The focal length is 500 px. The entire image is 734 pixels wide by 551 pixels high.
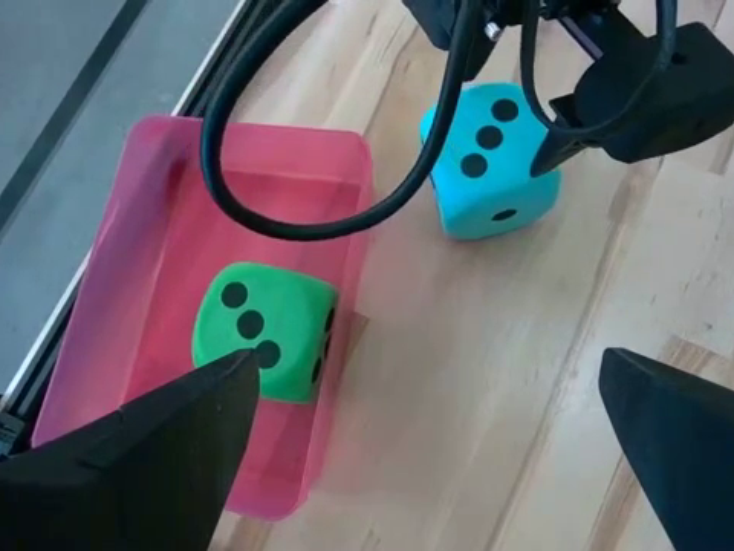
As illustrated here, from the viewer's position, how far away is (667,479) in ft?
0.272

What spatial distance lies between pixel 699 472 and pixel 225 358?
8.5 centimetres

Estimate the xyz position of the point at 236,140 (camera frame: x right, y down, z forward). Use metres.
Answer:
(-0.100, -0.103, 0.383)

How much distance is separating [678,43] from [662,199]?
19.9cm

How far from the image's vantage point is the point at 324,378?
0.319m

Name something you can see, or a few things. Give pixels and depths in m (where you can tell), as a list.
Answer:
- black cable [280, 228]
- pink tray [146, 308]: 0.410 m

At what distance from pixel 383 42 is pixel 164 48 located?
1444 millimetres

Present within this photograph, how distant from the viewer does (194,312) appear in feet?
1.324

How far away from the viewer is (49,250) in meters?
1.488

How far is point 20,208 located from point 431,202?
1607mm

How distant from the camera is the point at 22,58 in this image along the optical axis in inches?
67.02

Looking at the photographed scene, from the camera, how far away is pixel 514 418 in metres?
0.342

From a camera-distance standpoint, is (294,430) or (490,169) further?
(294,430)

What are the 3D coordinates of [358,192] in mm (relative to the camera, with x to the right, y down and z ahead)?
(-6, -68, 404)

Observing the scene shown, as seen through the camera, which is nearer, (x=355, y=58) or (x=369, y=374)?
(x=369, y=374)

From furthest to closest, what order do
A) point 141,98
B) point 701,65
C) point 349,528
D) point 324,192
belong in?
point 141,98 → point 324,192 → point 349,528 → point 701,65

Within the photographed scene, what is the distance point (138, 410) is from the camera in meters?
0.076

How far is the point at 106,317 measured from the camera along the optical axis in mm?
378
